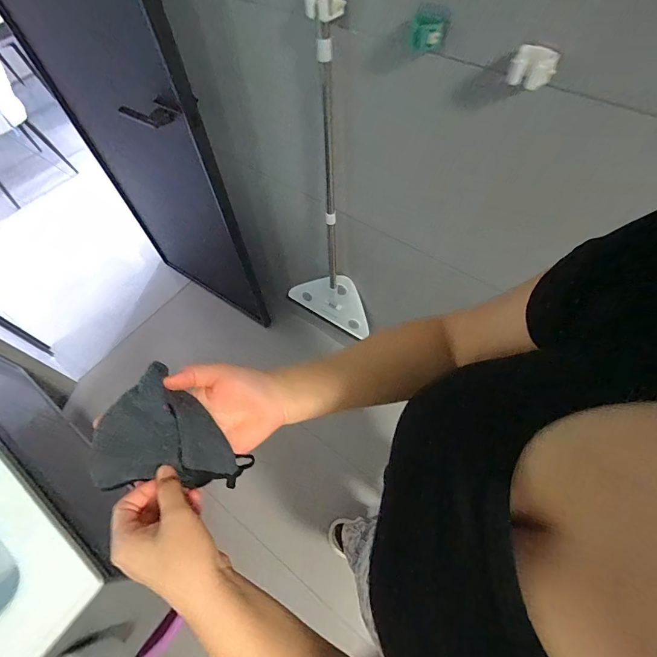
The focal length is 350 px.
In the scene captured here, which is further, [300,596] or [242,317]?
[242,317]

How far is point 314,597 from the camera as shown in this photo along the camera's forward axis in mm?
1229

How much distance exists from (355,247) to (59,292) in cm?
214.3

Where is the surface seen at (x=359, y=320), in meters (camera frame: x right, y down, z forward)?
(0.112, -0.027, 1.278)

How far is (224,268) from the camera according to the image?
68.02 inches

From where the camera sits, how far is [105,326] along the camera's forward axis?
237.7 centimetres

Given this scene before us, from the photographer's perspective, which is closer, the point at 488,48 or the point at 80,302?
the point at 488,48

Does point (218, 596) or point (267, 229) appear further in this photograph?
point (267, 229)

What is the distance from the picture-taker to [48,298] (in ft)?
7.202

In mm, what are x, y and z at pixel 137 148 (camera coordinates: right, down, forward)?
(-706, -664, 1311)

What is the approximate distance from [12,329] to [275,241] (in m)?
1.179

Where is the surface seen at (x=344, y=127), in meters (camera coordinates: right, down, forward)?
(0.035, -0.440, 0.775)

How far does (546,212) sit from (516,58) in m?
0.263

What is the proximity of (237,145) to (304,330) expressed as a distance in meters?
0.843

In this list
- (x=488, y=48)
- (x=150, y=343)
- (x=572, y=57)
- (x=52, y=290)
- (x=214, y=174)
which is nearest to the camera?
(x=572, y=57)

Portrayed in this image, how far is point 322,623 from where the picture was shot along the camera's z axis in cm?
117.9

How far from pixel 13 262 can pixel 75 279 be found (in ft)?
1.013

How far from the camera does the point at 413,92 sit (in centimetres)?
63.6

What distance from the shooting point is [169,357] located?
1677 millimetres

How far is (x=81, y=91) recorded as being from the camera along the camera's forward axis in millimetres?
1162

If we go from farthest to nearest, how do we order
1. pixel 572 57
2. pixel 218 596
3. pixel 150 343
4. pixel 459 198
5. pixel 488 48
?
pixel 150 343, pixel 459 198, pixel 488 48, pixel 572 57, pixel 218 596

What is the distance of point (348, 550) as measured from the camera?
1.166 meters

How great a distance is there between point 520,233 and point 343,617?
131.1 centimetres
